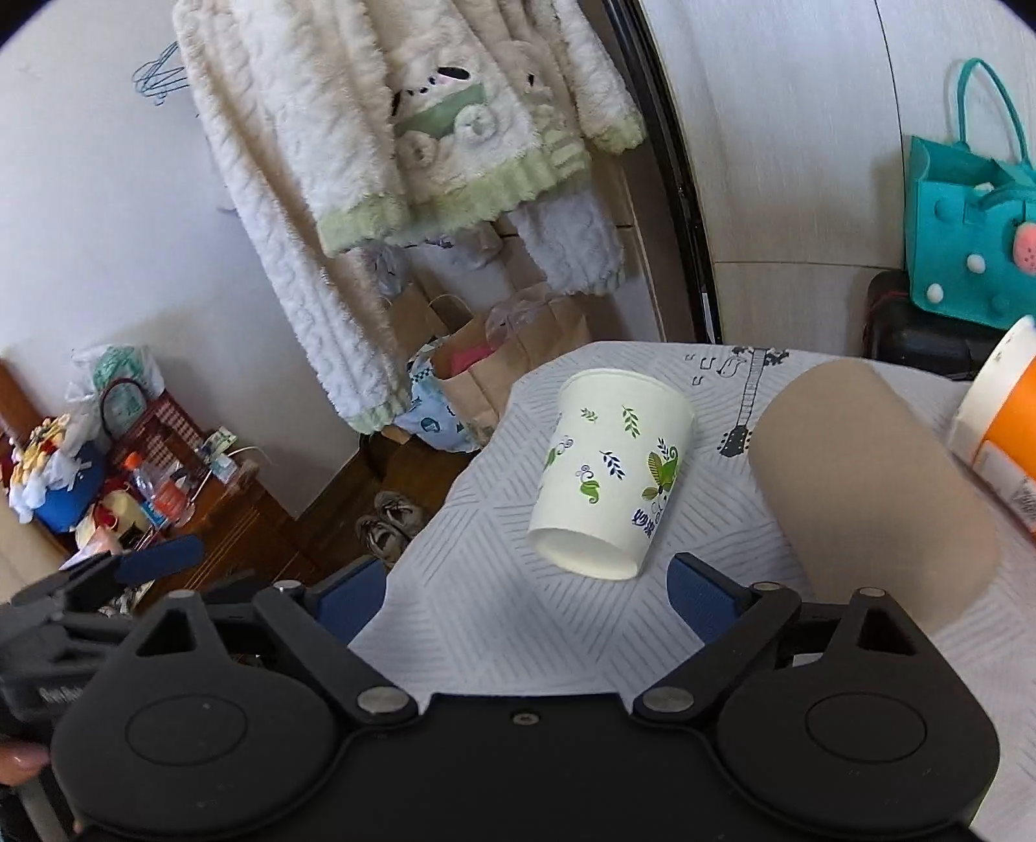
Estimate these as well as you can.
| grip width for the white paper cup near (x=620, y=442) | 5.7 centimeters |
| depth at the grey patterned cloth near (x=476, y=615) | 23.0 centimeters |
| max dimension of the white paper cup near (x=620, y=442) | 9.8 centimeters |
| estimated depth of the white paper cup near (x=620, y=442) | 20.2 centimeters |
